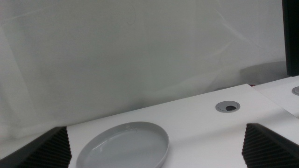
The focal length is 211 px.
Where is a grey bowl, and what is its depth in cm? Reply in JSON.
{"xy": [124, 144], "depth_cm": 46.1}
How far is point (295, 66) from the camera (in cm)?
42.2
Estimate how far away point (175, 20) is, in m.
0.568
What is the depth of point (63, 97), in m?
0.596
